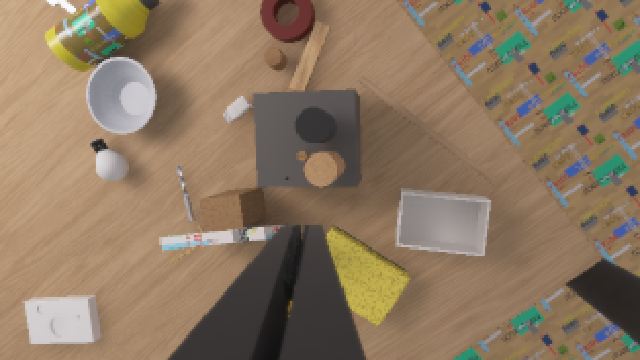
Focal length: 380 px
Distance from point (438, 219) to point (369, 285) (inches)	5 inches
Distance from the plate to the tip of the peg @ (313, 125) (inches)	2 inches
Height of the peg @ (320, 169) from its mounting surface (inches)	2 inches
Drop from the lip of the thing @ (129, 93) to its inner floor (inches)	1 inch
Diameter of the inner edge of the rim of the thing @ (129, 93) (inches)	3 inches
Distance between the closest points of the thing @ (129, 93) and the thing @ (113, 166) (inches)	1 inch
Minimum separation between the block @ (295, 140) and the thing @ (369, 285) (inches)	2 inches
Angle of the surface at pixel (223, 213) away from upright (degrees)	90°
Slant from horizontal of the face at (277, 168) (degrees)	1°
